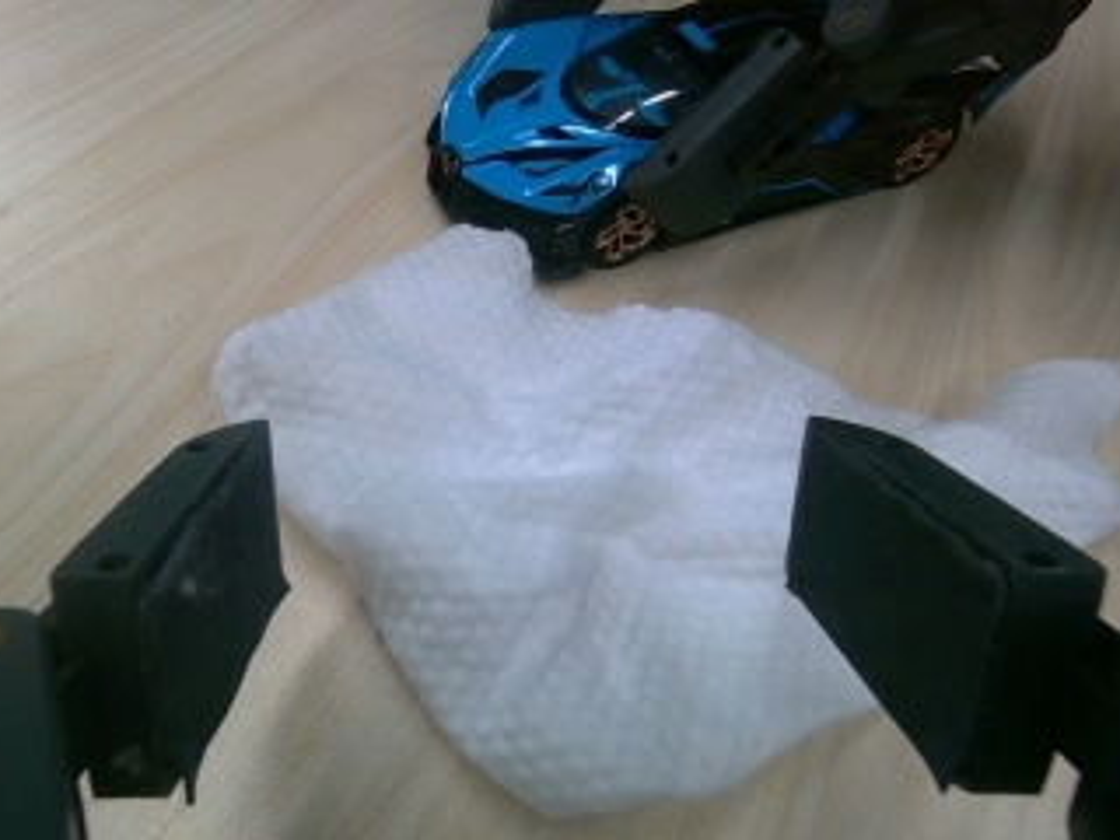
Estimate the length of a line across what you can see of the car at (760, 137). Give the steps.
Physical span ≈ 13.8 cm
Opposite edges: (428, 143), (960, 134)
Apparent span = √((960 - 428)² + (143 - 134)²) = 532 px
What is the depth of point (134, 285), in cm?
16.8
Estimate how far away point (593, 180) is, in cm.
16.9
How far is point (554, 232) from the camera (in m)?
0.169
